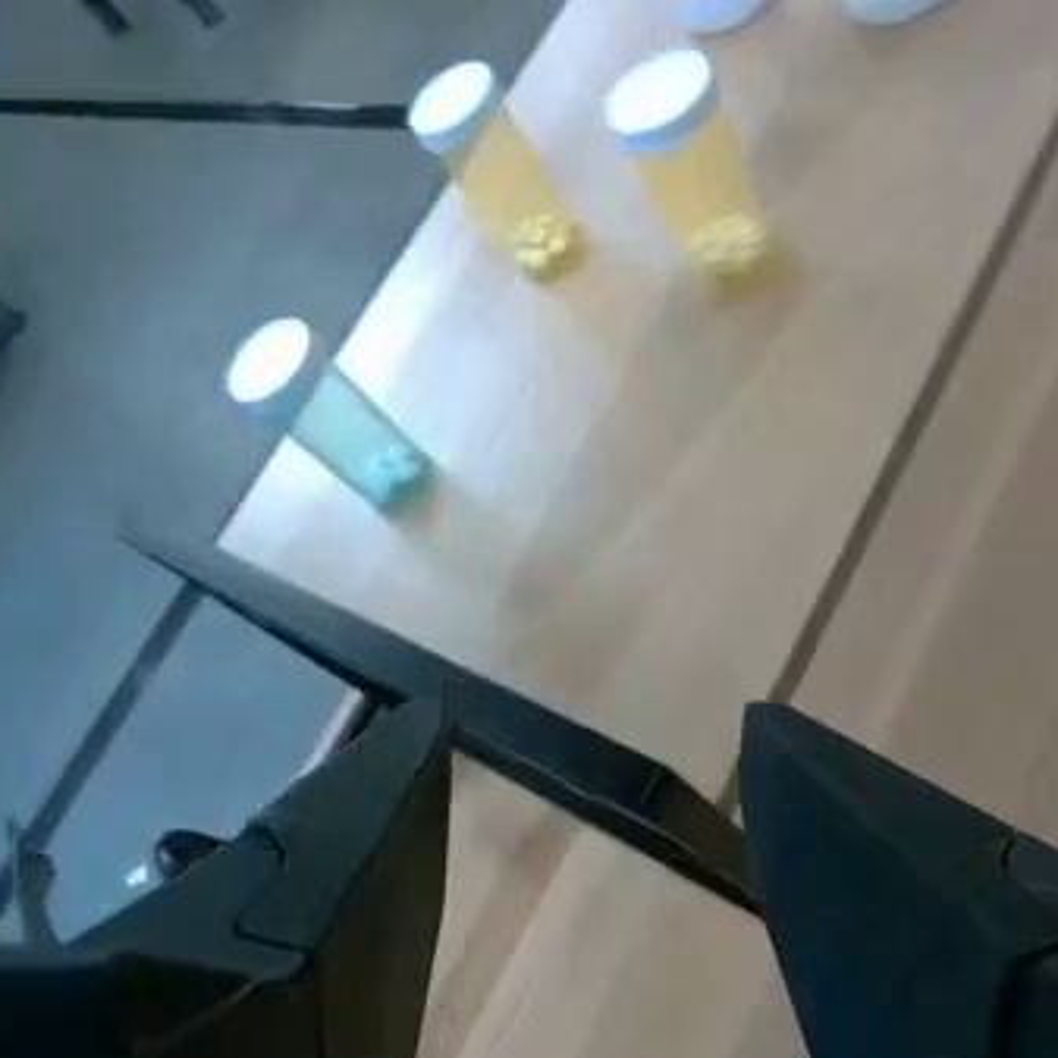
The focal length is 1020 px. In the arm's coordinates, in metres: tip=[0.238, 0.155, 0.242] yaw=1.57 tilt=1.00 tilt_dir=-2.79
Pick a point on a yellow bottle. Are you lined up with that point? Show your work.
Yellow bottle: at (463, 124)
Spot straight below the gripper: (969, 1042)
Offset right in the picture ≈ -0.052 m
Offset up in the picture ≈ 0.205 m
Picture right, in the arm's axes = (cos(yaw), sin(yaw)) = (cos(1.57), sin(1.57)) = (0.001, 1.000)
Picture up, in the arm's axes = (-sin(yaw), cos(yaw)) = (-1.000, 0.001)
Move = offset right × picture right + offset up × picture up = -0.052 × (0.001, 1.000) + 0.205 × (-1.000, 0.001) = (-0.205, -0.052) m
Target = tip + move = (0.238, 0.155) + (-0.205, -0.052) = (0.033, 0.103) m
Length of the move = √((-0.205)² + (-0.052)²) = 0.211 m
Lined up (within 0.02 m)? 0.211 ≥ 0.02, so no
